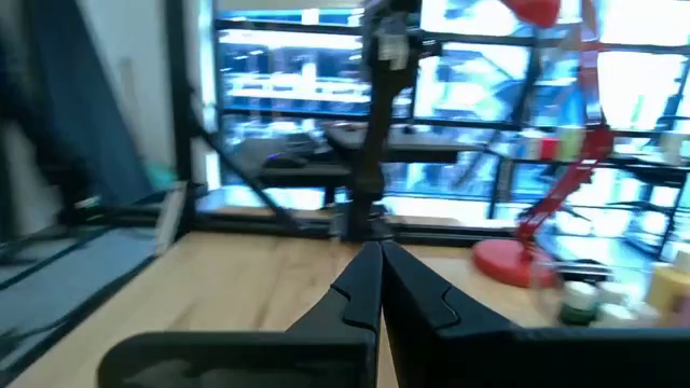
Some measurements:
Question: Depth reading at the spot at (125, 137)?
Options: 4.5ft | 2.0ft | 21.4ft | 9.8ft
Answer: 9.8ft

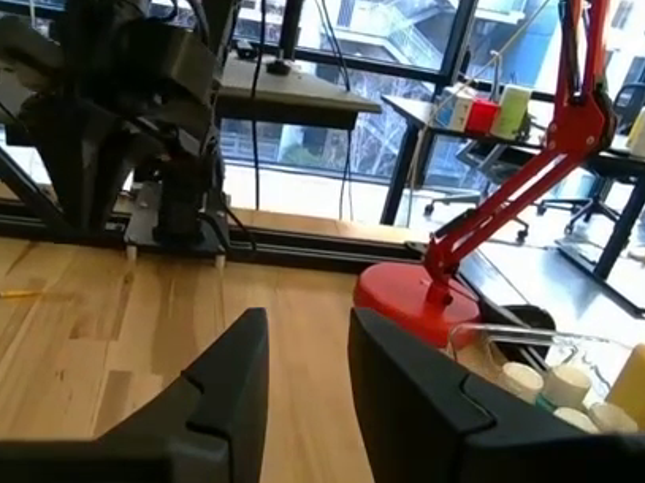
Question: Depth reading at the spot at (411, 159)?
Options: 5.3ft | 3.4ft | 13.2ft | 8.4ft
Answer: 8.4ft

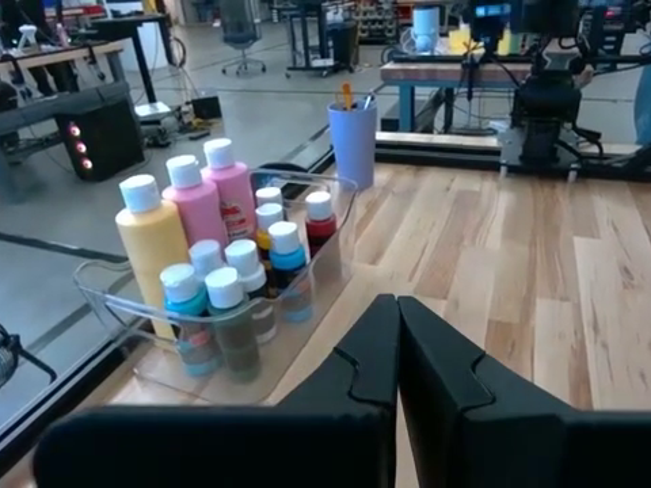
Question: Depth reading at the spot at (174, 391)?
Options: 1.3ft | 2.5ft
Answer: 1.3ft

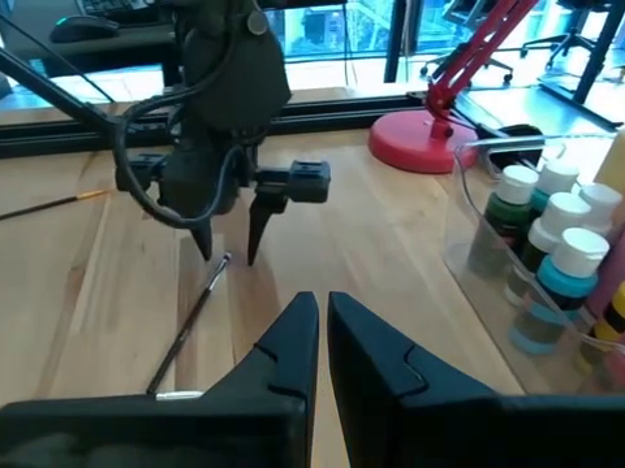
Question: Depth reading at the spot at (507, 325)?
Options: 3.4ft | 1.1ft | 1.9ft
Answer: 1.1ft

